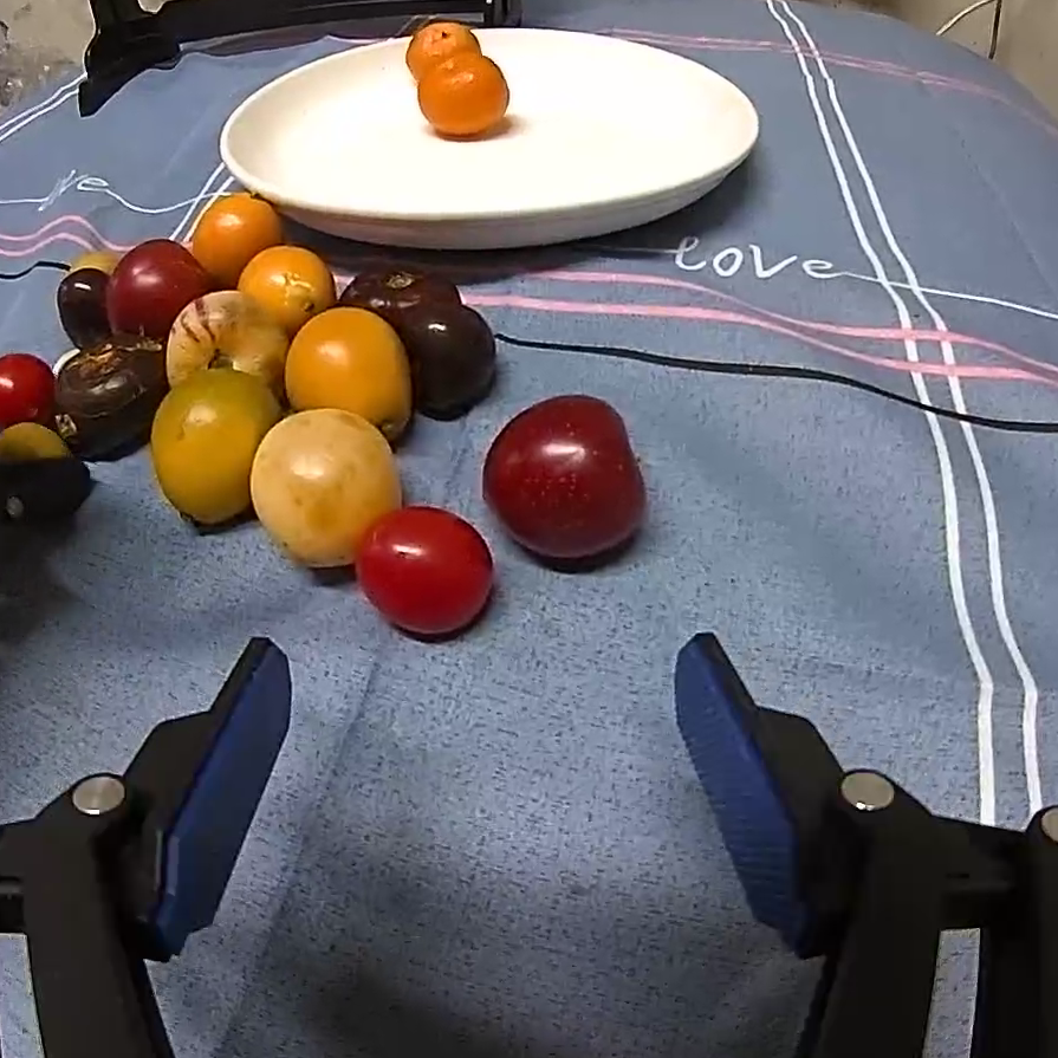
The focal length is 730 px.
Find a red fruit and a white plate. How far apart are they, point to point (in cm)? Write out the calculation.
Red fruit: pixel (421, 564), depth ≈ 15.6 cm
White plate: pixel (617, 131), depth ≈ 33.7 cm
Offset in the image plane ≈ 20.6 cm
Depth offset = 33.7 - 15.6 = 18.1 cm
Total distance = sqrt(offset in the image plane^2 + depth offset^2) = sqrt(20.6^2 + 18.1^2) = 27.4 cm
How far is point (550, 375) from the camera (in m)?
0.221
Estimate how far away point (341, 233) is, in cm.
25.6
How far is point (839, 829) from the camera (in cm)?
6.8
